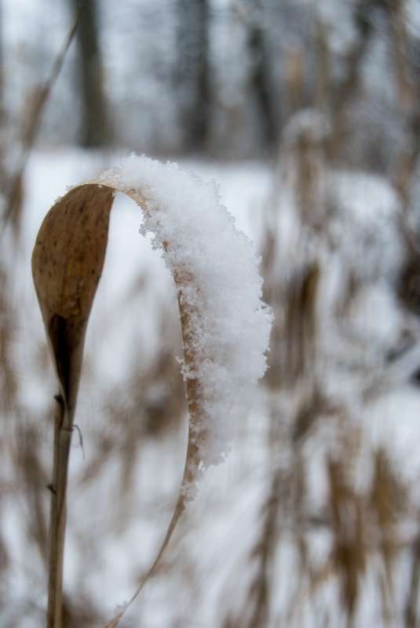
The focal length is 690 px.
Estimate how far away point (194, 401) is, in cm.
22.2
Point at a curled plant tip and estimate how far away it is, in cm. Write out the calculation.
Position in the image: (70, 276)
Edges: (71, 415), (79, 188)
Size in the image = sqrt((79 - 71)^2 + (415 - 188)^2) = 227 px
Actual size: about 8.4 cm
Depth = focal length * actual size / size in the image = 690 * 8.4 / 227 = 25.5 cm
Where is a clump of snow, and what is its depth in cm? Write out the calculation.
Position in the image: (205, 289)
Edges: (167, 162), (228, 449)
Size in the image = sqrt((228 - 167)^2 + (449 - 162)^2) = 293 px
Actual size: about 9.5 cm
Depth = focal length * actual size / size in the image = 690 * 9.5 / 293 = 22.4 cm
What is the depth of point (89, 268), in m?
0.260
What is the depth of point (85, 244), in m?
0.258
